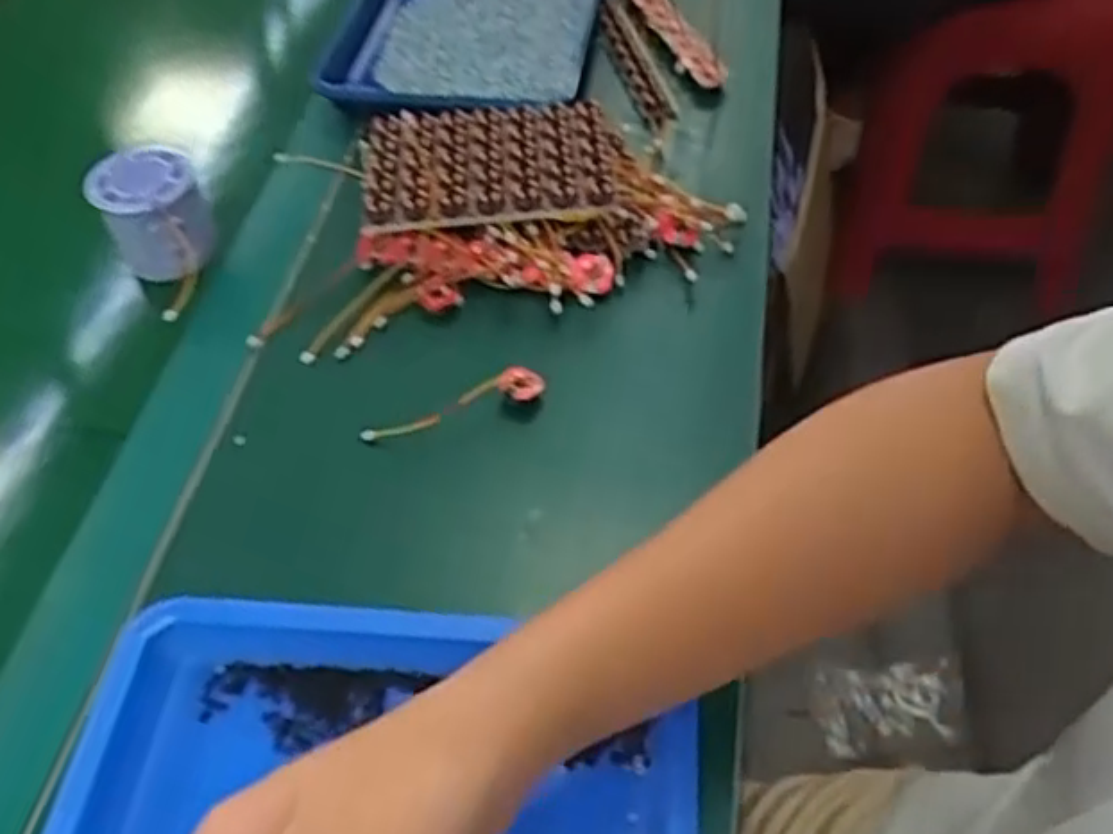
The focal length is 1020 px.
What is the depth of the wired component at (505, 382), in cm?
47.8
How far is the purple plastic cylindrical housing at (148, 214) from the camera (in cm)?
56.1
